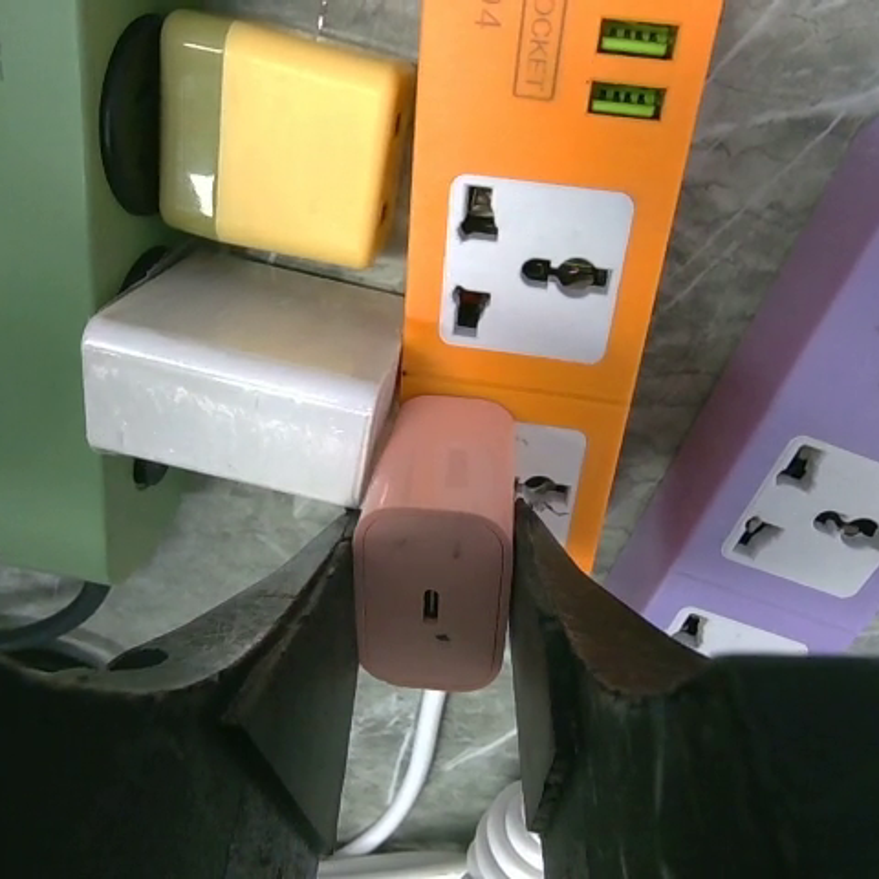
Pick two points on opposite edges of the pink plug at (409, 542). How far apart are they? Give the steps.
Real size ≈ 2.6 cm
Edges: (354, 540), (511, 546)
Size in the image = sqrt((511 - 354)^2 + (546 - 540)^2) = 157 px
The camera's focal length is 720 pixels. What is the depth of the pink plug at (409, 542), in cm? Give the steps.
Distance from the camera = focal length * real size / size in the image = 720 * 2.6 / 157 = 11.9 cm
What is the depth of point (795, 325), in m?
0.144
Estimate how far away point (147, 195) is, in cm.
13.9
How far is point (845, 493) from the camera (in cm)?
15.2
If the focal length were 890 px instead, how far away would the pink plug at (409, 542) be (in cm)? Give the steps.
Distance from the camera = focal length * real size / size in the image = 890 * 2.6 / 157 = 14.7 cm
